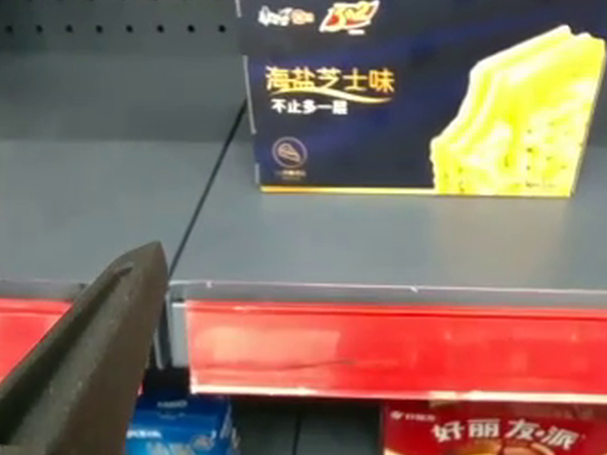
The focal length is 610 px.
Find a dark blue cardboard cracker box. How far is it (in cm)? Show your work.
Pixel: (428, 56)
Edge pixels: (246, 73), (600, 78)
Size in pixels = sqrt((600 - 246)**2 + (78 - 73)**2) = 354 px
Real size ~ 16.8 cm
Depth = focal length * real size / size in pixels = 610 * 16.8 / 354 = 28.9 cm
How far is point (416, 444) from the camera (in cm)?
64.8
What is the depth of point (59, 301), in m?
0.268
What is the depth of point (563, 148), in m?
0.309
